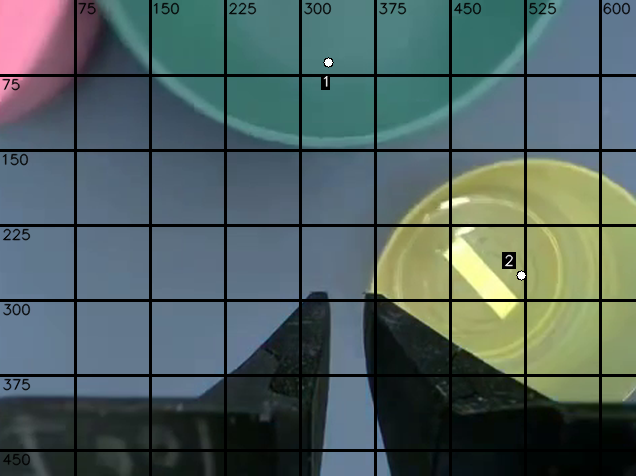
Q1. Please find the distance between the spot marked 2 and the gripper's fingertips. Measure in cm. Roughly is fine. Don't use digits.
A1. sixteen centimetres

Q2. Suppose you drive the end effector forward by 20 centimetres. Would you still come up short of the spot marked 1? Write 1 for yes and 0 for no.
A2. 0

